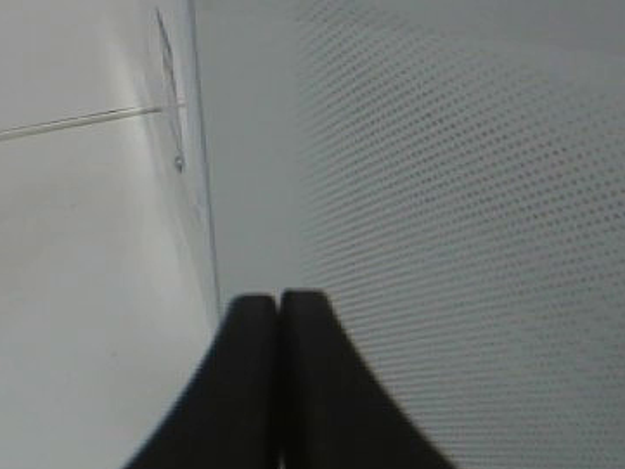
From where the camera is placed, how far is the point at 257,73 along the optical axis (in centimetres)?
24.5

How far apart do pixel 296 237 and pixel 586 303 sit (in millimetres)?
100

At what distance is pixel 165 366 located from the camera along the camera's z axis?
399 mm

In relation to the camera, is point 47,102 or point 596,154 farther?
point 47,102

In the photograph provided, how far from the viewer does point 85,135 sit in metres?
0.55

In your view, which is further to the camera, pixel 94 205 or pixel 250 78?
pixel 94 205

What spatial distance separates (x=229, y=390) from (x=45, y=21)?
64.0 centimetres

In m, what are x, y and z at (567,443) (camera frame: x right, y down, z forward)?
(0.063, 0.051, 0.228)

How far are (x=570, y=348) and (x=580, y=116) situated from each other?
0.201 ft

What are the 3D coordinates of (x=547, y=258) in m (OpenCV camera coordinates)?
(0.053, 0.005, 0.200)

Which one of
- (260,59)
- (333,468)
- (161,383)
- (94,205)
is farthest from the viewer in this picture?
(94,205)

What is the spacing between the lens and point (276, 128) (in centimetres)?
25.5

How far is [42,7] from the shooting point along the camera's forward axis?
27.02 inches

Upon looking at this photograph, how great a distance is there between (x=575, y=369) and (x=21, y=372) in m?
0.27

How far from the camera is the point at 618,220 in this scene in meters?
0.18

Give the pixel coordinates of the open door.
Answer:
(497, 180)

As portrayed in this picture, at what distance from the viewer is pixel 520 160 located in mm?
191

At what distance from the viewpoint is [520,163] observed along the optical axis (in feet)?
0.63
